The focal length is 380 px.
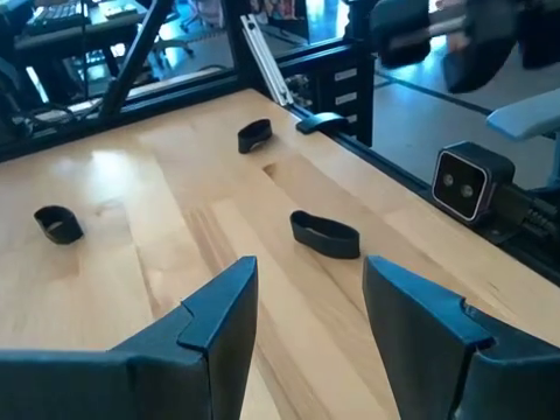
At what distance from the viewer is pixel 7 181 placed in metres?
0.455

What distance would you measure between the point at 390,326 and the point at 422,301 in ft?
0.054

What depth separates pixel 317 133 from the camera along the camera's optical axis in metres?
0.443

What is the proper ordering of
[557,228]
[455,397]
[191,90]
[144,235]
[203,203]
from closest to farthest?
[455,397] → [557,228] → [144,235] → [203,203] → [191,90]

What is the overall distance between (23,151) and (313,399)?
1.693 feet

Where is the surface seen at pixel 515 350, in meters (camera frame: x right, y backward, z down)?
(0.036, -0.057, 0.021)

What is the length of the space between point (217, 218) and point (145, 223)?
2.71 inches

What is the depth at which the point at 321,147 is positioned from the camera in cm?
41.5

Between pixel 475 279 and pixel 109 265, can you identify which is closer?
pixel 475 279

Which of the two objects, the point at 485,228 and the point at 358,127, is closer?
the point at 485,228

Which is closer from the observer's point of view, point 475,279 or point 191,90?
point 475,279

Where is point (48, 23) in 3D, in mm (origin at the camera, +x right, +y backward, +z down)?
(-616, -997, -495)

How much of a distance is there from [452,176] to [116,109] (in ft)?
1.517

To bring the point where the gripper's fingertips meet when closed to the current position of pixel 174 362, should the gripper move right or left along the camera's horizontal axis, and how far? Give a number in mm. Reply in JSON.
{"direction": "left", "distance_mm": 22}

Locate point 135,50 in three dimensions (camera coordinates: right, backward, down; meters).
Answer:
(-0.197, -0.516, -0.218)

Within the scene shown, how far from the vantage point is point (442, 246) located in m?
0.270

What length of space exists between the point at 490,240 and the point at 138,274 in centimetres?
26.2

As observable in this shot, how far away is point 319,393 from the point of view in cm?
19.8

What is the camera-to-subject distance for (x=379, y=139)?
2.123m

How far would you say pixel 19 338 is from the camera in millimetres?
256

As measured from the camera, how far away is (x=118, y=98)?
0.534 metres

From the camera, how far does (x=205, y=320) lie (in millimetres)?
68

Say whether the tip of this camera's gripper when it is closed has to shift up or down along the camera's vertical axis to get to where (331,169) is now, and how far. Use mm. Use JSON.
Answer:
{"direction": "up", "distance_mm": 60}

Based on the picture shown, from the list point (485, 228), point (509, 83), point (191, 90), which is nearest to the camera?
point (485, 228)

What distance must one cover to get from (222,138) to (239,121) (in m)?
0.047

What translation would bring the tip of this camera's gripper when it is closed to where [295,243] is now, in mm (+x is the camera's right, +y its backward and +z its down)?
(3, -187, 6)

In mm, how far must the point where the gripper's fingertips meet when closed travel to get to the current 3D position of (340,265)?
165
